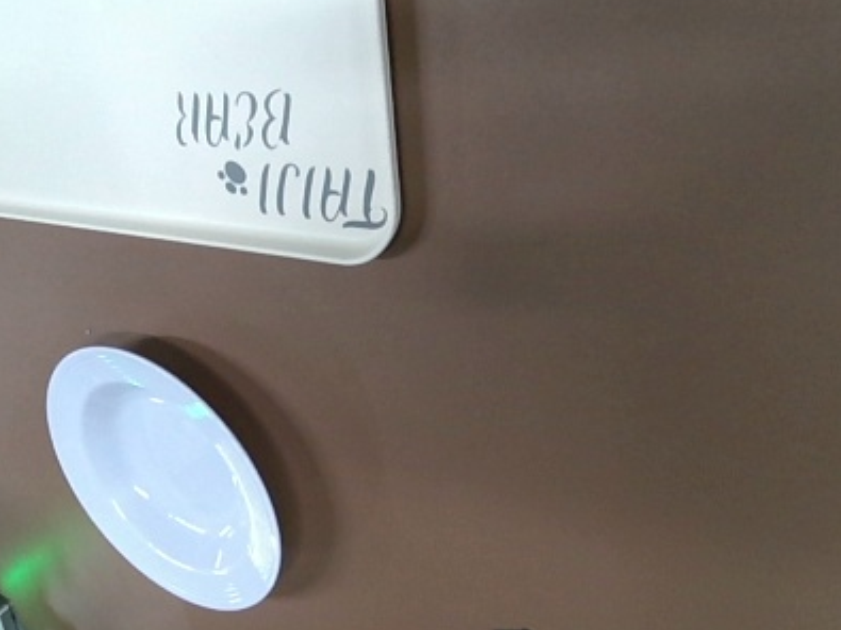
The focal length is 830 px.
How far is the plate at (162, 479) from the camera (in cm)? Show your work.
Physical size ≈ 21.8 cm
Opposite edges: (55, 370), (274, 589)
Size in pixels = √((274 - 55)² + (589 - 370)²) = 310 px
Distance = focal length · physical size / size in pixels = 830 · 21.8 / 310 = 58.4 cm
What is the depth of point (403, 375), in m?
0.448
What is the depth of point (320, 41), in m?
0.381
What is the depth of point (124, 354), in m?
0.539
